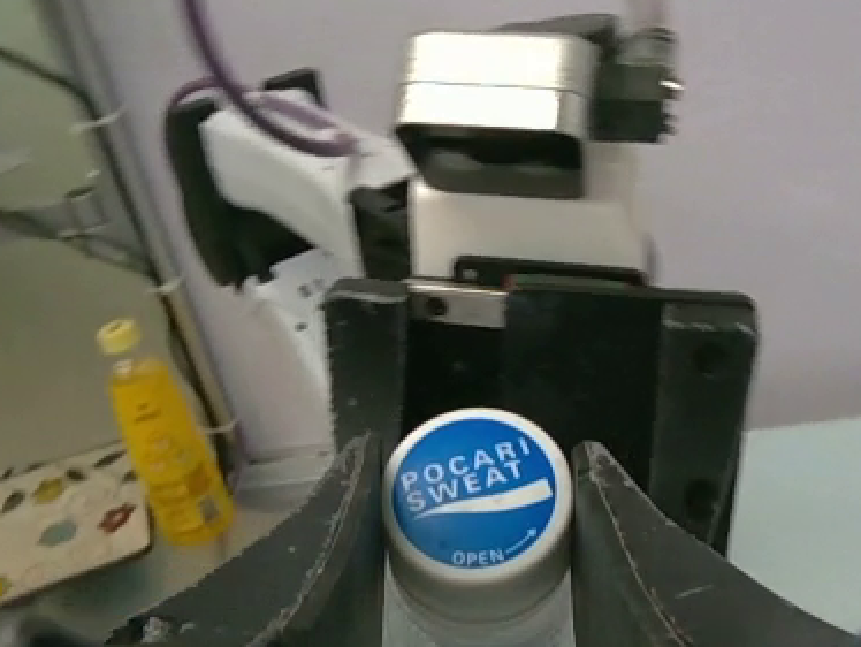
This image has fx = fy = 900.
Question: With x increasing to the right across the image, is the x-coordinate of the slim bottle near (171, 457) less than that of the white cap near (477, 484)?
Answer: Yes.

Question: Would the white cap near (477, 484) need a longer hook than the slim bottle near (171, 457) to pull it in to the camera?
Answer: No.

